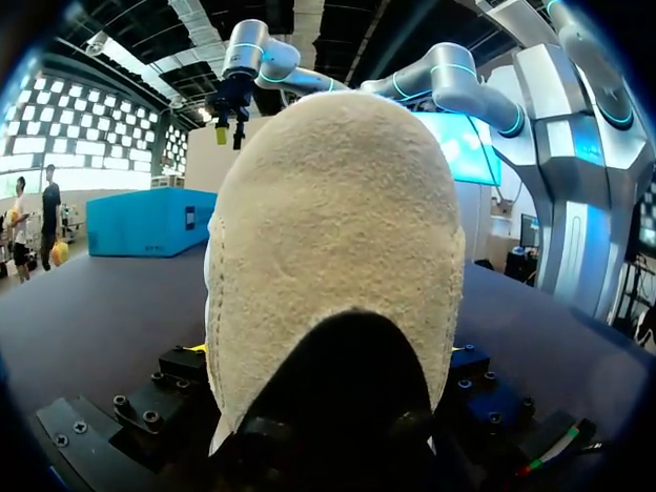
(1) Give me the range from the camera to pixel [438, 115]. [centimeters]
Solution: Approx. 155.5 cm
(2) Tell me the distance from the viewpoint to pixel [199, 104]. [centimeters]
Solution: Approx. 442.5 cm
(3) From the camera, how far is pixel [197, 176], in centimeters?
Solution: Approx. 223.0 cm
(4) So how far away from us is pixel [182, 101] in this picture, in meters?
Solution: Approx. 4.017 m
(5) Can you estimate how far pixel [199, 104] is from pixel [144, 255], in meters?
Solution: Approx. 6.464 m
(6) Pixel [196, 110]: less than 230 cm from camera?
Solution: No
